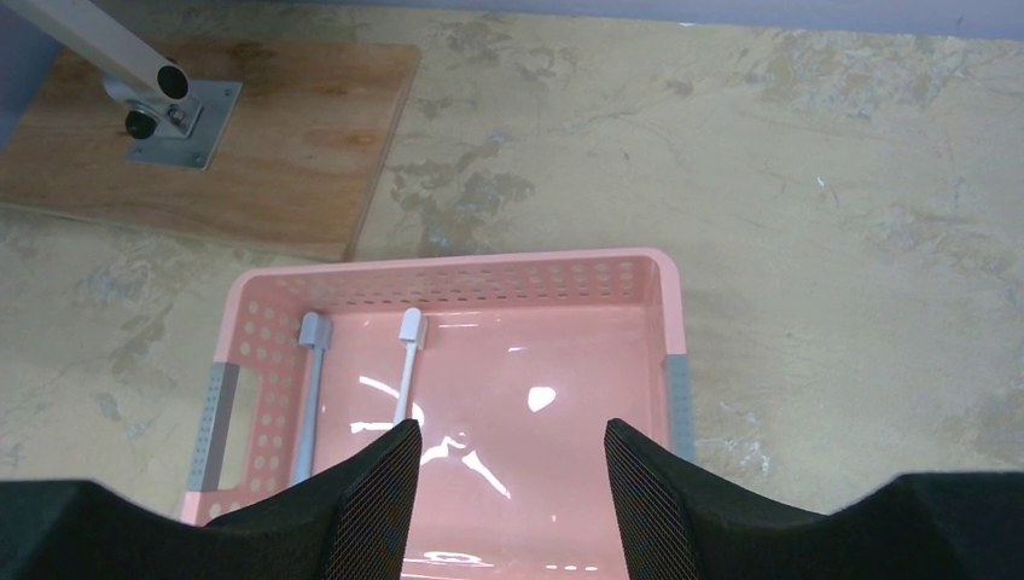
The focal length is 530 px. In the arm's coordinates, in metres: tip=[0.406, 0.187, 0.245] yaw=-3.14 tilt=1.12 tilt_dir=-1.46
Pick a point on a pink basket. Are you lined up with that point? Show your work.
Pink basket: pixel (552, 355)
Where the gripper would land if lowered vertically: (583, 470)
Error right in the picture ≈ -0.019 m
Error up in the picture ≈ 0.080 m
Picture right, in the arm's axes = (cos(yaw), sin(yaw)) = (cos(-3.14), sin(-3.14)) = (-1.000, -0.002)
Picture up, in the arm's axes = (-sin(yaw), cos(yaw)) = (0.002, -1.000)
Move = error right × picture right + error up × picture up = -0.019 × (-1.000, -0.002) + 0.080 × (0.002, -1.000) = (0.019, -0.080) m
Goal = tip + move = (0.406, 0.187) + (0.019, -0.080) = (0.425, 0.107) m
Length of the move = √(0.019² + (-0.080)²) = 0.082 m
Lined up (within 0.02 m)? 0.082 ≥ 0.02, so no
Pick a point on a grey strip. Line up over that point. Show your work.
Grey strip: pixel (208, 456)
Where the gripper would land if lowered vertically: (583, 470)
Error right in the picture ≈ -0.223 m
Error up in the picture ≈ 0.006 m
Picture right, in the arm's axes = (cos(yaw), sin(yaw)) = (cos(-3.14), sin(-3.14)) = (-1.000, -0.002)
Picture up, in the arm's axes = (-sin(yaw), cos(yaw)) = (0.002, -1.000)
Move = error right × picture right + error up × picture up = -0.223 × (-1.000, -0.002) + 0.006 × (0.002, -1.000) = (0.223, -0.006) m
Goal = tip + move = (0.406, 0.187) + (0.223, -0.006) = (0.629, 0.181) m
Length of the move = √(0.223² + (-0.006)²) = 0.223 m
Lined up already (within 0.02 m)? 0.223 ≥ 0.02, so no
